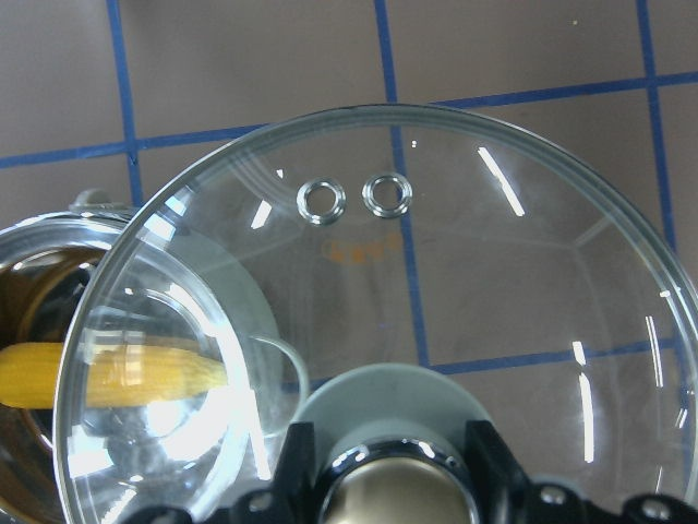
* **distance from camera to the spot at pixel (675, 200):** 45.7 cm
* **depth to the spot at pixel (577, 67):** 45.4 cm
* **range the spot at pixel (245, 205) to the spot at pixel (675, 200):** 42.3 cm
